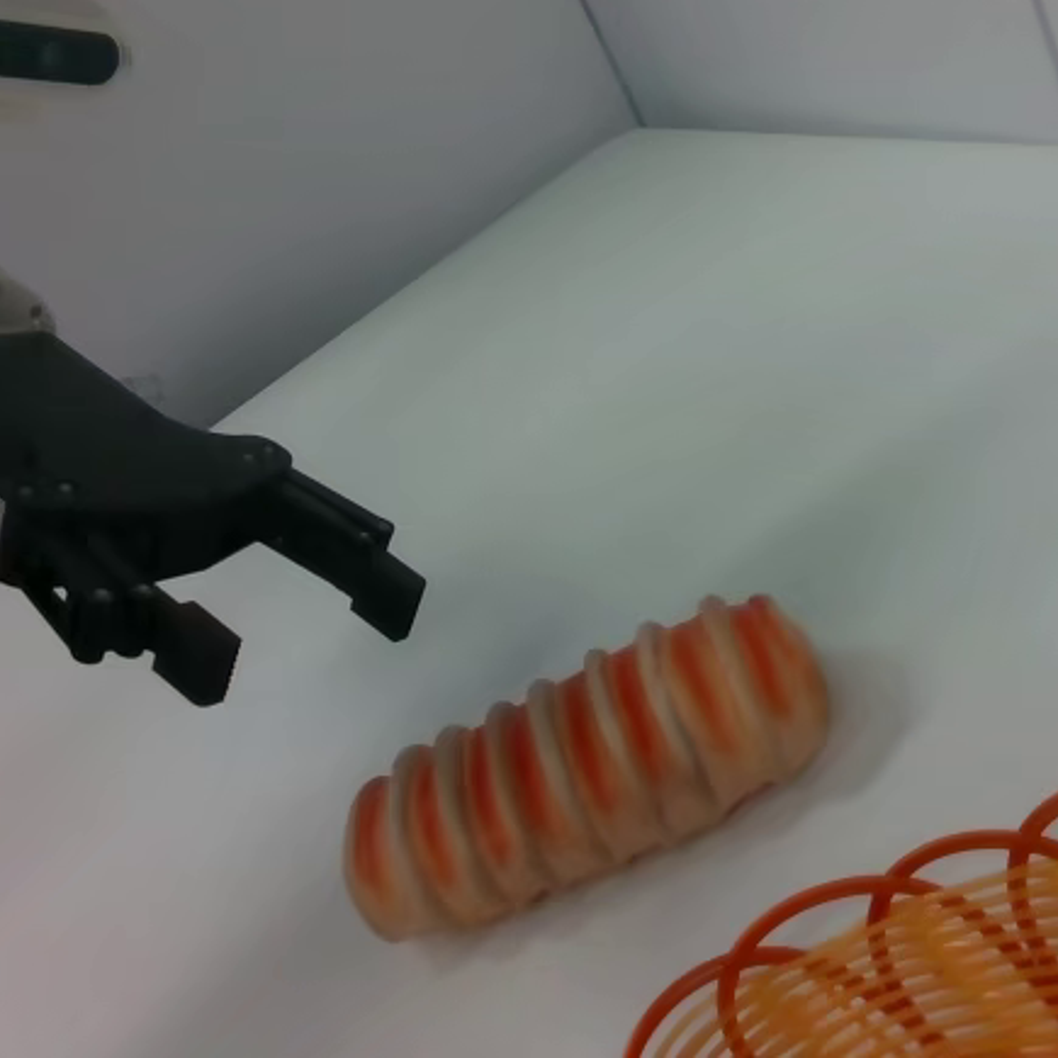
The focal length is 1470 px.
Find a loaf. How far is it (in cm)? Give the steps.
Position in the image: (589, 760)
Endpoints: (350, 892), (818, 658)
Span in pixels = sqrt((818 - 350)**2 + (892 - 658)**2) = 523 px
Physical span ~ 14.5 cm
Depth = focal length * physical span / span in pixels = 1470 * 14.5 / 523 = 40.8 cm
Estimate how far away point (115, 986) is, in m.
0.482
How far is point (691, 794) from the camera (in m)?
0.396
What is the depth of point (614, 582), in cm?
53.2
